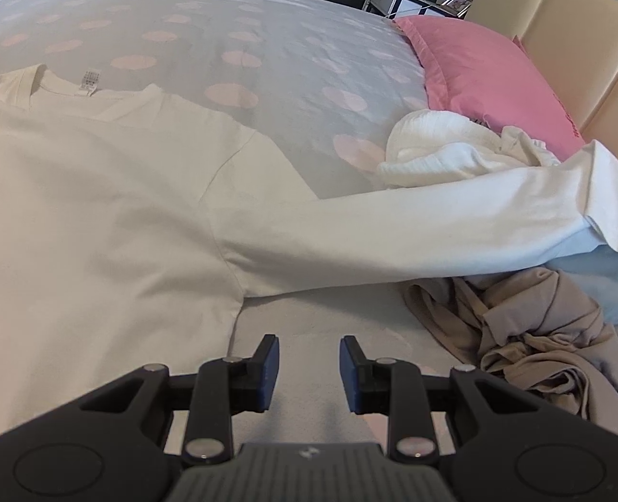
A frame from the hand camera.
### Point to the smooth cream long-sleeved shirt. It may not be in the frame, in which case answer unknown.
x=78, y=204

